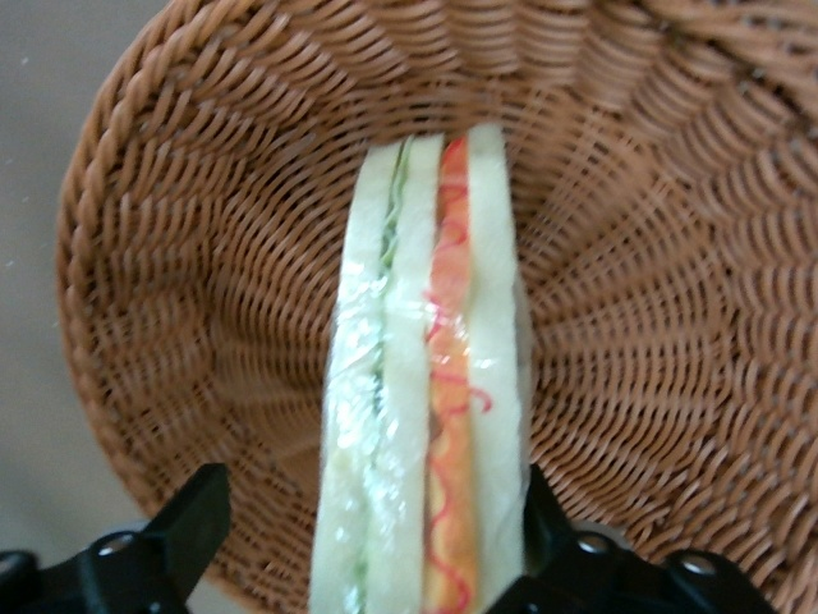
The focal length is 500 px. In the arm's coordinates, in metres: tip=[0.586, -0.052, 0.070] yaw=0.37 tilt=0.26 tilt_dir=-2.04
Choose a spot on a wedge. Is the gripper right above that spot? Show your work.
Wedge: pixel (430, 422)
Going straight down, the gripper lands at: (375, 472)
Error right in the image ≈ 0.022 m
Error up in the image ≈ 0.037 m
Image right, in the arm's axes = (cos(yaw), sin(yaw)) = (cos(0.37), sin(0.37)) = (0.932, 0.362)
Image up, in the arm's axes = (-sin(yaw), cos(yaw)) = (-0.362, 0.932)
Move = error right × image right + error up × image up = 0.022 × (0.932, 0.362) + 0.037 × (-0.362, 0.932) = (0.007, 0.042) m
New position = tip + move = (0.586, -0.052) + (0.007, 0.042) = (0.593, -0.010) m
Length of the move = √(0.007² + 0.042²) = 0.043 m
Lined up (within 0.02 m)? 0.043 ≥ 0.02, so no
